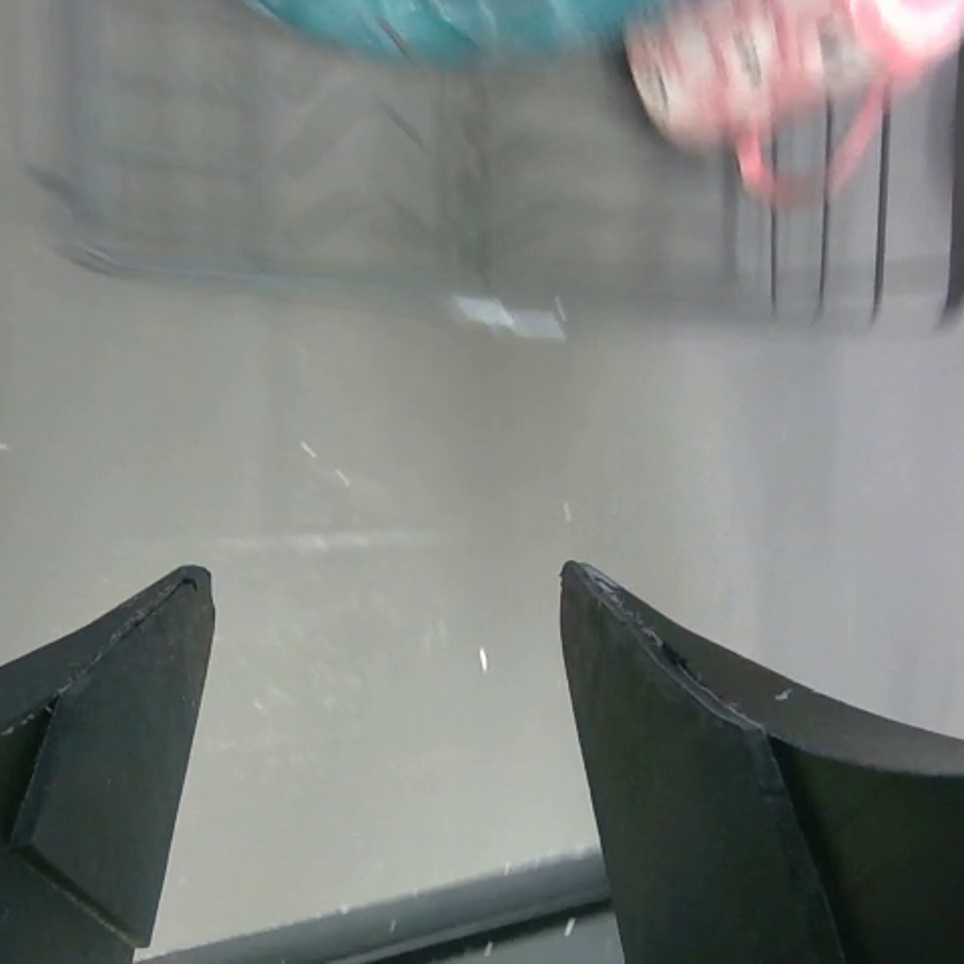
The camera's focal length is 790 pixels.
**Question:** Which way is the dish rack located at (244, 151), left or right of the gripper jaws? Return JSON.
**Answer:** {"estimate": "left"}

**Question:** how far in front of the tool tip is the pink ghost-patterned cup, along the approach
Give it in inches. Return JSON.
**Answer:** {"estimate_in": 11.3}

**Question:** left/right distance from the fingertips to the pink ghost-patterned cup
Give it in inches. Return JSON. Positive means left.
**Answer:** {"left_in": -6.0}

